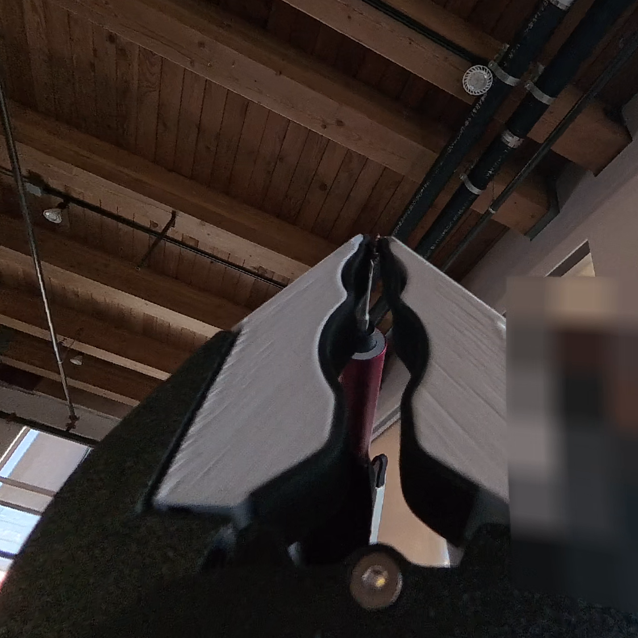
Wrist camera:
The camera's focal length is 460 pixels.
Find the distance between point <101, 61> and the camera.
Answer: 278.4 cm
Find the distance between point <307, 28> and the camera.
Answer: 227.9 cm
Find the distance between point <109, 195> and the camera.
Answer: 326.2 cm
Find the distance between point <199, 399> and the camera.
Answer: 8.4 cm
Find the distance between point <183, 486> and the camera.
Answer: 7.1 cm
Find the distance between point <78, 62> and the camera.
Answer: 284.1 cm
